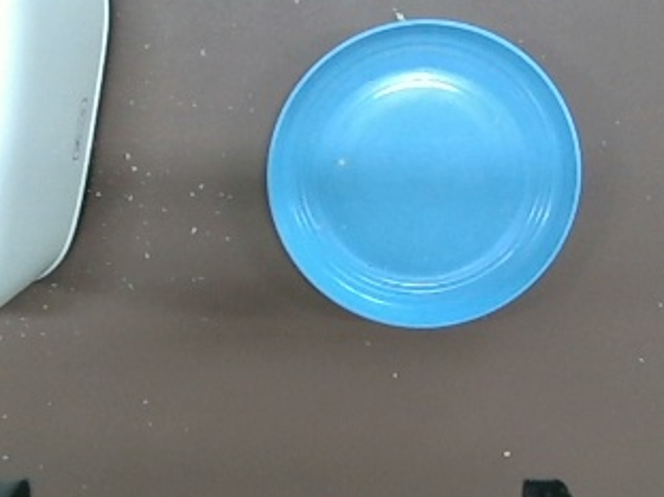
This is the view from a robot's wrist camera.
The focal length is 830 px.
### The blue plate at [423, 175] width?
Around 19.8 cm, I'd say.

### Looking at this photo, is the blue plate at [423, 175] or the white toaster at [7, 111] farther from where the picture was taken?
The blue plate is more distant.

